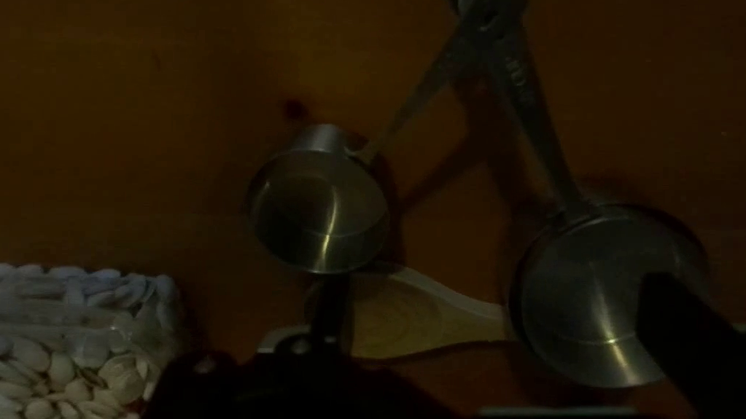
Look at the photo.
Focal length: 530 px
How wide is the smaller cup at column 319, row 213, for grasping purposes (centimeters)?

roughly 5.9 cm

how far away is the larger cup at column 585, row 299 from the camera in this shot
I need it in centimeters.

roughly 22.1 cm

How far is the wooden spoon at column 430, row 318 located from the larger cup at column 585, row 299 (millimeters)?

roughly 85 mm

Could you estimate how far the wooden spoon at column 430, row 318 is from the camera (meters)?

roughly 0.278 m

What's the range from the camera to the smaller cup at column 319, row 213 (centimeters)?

roughly 24.3 cm

